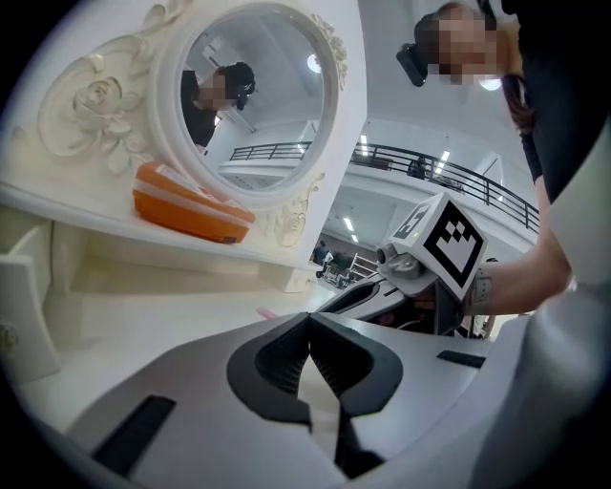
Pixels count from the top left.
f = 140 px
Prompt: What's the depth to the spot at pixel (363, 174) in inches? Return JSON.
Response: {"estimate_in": 101.9}

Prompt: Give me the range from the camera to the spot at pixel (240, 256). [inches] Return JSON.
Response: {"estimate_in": 7.8}

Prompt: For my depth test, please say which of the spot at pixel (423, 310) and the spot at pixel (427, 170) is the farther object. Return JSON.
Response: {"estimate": "spot at pixel (427, 170)"}

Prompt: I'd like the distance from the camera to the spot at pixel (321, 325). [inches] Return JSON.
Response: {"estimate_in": 3.4}

